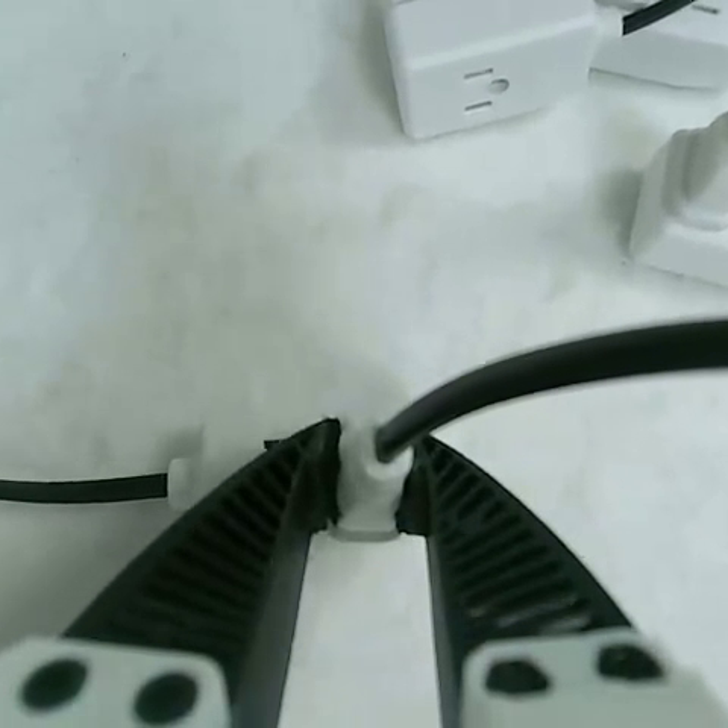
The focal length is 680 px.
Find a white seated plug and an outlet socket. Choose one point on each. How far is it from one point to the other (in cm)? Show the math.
White seated plug: at (707, 161), depth ≈ 15.0 cm
Outlet socket: at (487, 61), depth ≈ 16.1 cm
Difference in the image plane ≈ 5.4 cm
Depth difference = 16.1 - 15.0 = 1.1 cm
Distance = √(difference in the image plane² + depth difference²) = √(5.4² + 1.1²) = 5.5 cm
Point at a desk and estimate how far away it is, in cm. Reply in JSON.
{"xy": [87, 228], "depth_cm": 17.6}
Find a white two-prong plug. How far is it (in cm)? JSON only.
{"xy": [366, 511], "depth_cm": 13.0}
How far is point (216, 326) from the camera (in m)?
0.171
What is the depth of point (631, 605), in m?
0.158
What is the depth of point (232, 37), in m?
0.192
